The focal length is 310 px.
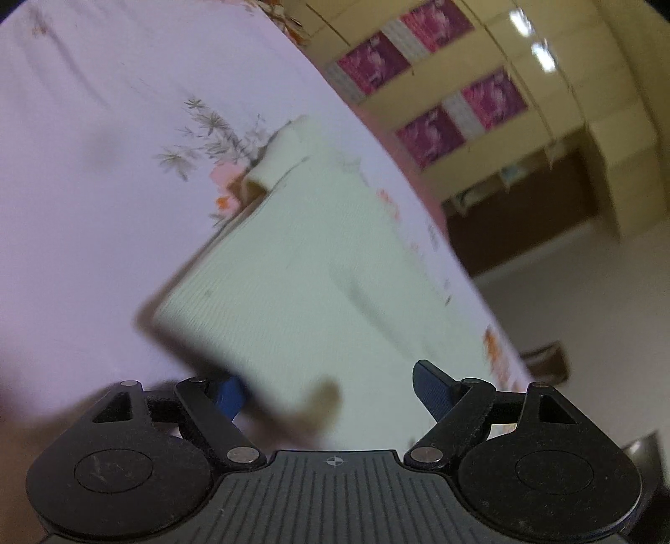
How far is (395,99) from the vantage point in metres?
2.073

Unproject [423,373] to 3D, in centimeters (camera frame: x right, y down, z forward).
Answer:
(3.7, 3.5, 12.5)

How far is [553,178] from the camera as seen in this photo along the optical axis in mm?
2448

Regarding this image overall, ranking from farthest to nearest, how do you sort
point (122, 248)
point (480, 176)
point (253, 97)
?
point (480, 176)
point (253, 97)
point (122, 248)

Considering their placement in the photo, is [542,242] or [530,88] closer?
[530,88]

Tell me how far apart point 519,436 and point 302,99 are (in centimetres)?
33.9

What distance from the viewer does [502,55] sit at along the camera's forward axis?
1.598 meters

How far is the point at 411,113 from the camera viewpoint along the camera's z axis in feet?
6.946

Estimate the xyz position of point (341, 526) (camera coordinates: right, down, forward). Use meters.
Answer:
(0.001, 0.042, 0.045)

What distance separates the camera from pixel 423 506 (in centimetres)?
4.8

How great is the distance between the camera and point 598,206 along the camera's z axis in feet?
8.003

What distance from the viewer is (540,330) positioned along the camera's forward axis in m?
2.414

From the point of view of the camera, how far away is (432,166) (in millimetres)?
2363

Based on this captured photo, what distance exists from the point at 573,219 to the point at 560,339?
1454 mm

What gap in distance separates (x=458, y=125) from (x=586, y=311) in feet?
6.350

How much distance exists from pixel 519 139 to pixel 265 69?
2.554 m

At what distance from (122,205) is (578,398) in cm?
257.4

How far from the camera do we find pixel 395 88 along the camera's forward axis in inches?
79.15

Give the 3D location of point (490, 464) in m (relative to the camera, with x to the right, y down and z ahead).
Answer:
(0.034, 0.038, 0.055)

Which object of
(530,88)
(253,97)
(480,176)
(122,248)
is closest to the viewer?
(122,248)

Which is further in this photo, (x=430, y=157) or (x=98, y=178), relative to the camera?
(x=430, y=157)

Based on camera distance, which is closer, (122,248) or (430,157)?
(122,248)

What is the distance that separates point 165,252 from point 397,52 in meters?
2.525
